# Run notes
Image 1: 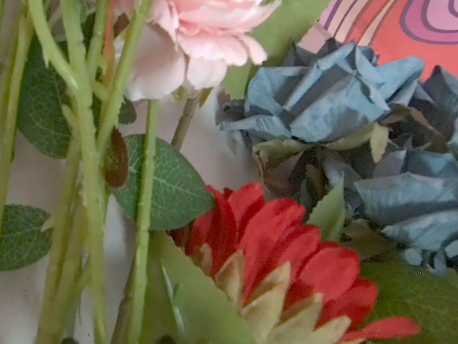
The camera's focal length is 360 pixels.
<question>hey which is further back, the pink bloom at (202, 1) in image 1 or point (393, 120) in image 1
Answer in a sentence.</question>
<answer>Point (393, 120) in image 1 is further away.</answer>
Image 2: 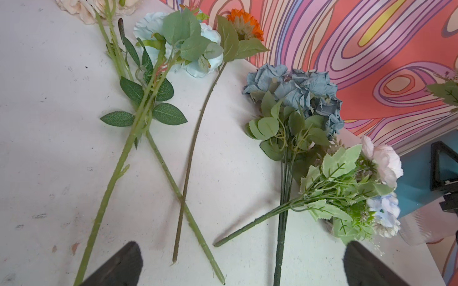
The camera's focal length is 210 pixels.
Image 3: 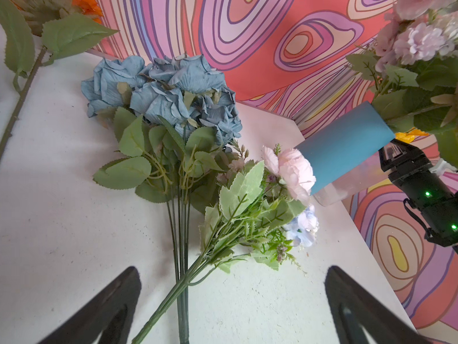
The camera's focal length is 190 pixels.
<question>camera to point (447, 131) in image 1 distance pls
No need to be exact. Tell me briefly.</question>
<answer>20cm from the camera.</answer>
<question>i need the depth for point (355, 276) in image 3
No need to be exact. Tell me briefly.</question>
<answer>44cm, roughly.</answer>
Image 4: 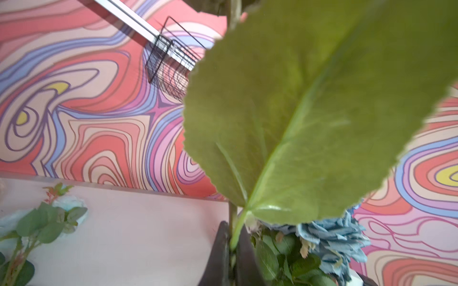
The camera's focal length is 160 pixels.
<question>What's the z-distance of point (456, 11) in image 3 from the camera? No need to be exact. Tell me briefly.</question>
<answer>Roughly 19cm.</answer>
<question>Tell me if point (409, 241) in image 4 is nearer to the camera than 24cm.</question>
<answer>No.</answer>
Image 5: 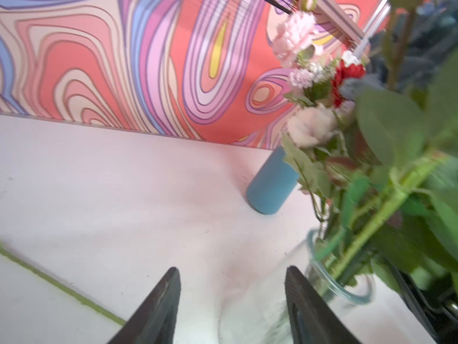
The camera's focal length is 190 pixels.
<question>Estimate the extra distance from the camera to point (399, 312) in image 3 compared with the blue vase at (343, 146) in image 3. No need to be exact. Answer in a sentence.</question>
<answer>It's 16cm farther away.</answer>
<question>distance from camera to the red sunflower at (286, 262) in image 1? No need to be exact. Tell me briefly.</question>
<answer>Estimated at 12cm.</answer>
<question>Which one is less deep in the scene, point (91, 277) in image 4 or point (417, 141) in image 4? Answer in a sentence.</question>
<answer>Point (91, 277) in image 4 is closer to the camera.</answer>
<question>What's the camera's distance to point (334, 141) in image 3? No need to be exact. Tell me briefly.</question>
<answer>Around 32cm.</answer>
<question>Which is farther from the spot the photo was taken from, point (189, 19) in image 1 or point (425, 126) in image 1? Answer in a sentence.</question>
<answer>Point (425, 126) in image 1 is the farther one.</answer>
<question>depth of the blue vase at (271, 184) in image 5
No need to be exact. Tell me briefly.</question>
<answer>Depth: 44cm.</answer>
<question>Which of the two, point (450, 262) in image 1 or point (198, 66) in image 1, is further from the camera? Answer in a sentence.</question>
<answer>Point (450, 262) in image 1 is further away.</answer>
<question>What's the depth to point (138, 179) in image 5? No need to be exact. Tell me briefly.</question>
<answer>40cm or so.</answer>
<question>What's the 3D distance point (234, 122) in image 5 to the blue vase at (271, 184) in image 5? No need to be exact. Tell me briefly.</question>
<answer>31cm or so.</answer>
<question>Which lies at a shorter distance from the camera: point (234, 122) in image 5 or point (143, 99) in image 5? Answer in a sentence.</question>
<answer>Point (143, 99) in image 5 is closer to the camera.</answer>
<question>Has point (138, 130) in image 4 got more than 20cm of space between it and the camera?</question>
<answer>Yes.</answer>
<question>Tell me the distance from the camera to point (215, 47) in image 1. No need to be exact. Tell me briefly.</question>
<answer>Close to 12cm.</answer>
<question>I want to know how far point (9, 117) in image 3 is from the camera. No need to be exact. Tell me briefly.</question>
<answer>Estimated at 20cm.</answer>
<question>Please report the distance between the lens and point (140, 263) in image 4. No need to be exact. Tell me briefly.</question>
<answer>Estimated at 40cm.</answer>
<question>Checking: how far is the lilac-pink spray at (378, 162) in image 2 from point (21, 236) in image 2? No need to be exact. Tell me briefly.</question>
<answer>Just about 37cm.</answer>
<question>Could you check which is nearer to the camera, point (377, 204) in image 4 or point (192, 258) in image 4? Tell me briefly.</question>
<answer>Going with point (192, 258) in image 4.</answer>
